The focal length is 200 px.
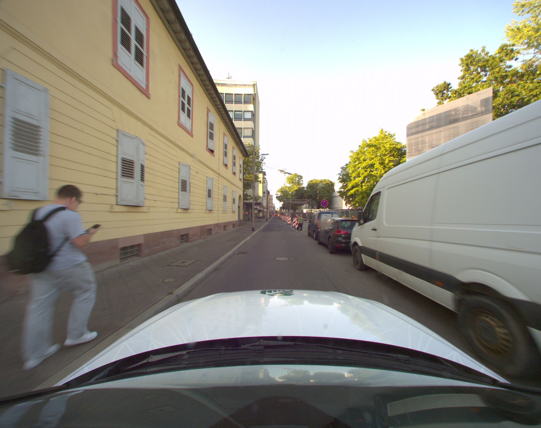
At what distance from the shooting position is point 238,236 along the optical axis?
13914mm

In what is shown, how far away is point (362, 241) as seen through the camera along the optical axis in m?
5.37

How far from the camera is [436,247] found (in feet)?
9.05

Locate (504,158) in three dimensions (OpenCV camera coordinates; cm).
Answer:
(230, -53, 202)

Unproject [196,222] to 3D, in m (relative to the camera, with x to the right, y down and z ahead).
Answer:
(-4.18, 0.51, 10.89)

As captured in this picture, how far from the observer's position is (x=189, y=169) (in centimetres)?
947

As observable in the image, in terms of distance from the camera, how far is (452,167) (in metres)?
2.65

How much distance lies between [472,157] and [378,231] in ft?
7.55

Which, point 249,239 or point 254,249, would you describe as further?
point 249,239

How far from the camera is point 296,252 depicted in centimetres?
808

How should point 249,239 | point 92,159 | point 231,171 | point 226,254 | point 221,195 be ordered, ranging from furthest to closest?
point 231,171, point 221,195, point 249,239, point 226,254, point 92,159

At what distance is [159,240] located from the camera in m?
7.44

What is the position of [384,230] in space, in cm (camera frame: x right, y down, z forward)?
(227, 37, 418)

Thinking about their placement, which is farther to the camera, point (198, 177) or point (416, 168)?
point (198, 177)

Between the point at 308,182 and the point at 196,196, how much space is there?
6978 centimetres

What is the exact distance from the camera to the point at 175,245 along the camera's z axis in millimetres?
8514

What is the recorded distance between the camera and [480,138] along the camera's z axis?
2.33 metres

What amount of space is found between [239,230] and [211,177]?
21.5ft

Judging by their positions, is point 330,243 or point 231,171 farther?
point 231,171

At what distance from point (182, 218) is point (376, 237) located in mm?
8058

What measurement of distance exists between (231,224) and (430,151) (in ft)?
56.2

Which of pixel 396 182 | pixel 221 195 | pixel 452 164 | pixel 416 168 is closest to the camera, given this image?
pixel 452 164

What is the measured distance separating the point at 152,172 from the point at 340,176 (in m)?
43.1
